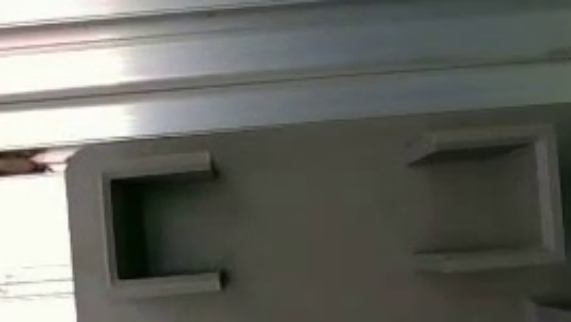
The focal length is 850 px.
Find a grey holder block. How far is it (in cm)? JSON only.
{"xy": [491, 175], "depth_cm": 26.4}
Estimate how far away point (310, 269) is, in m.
0.268
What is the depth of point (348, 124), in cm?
26.8
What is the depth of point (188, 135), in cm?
27.3
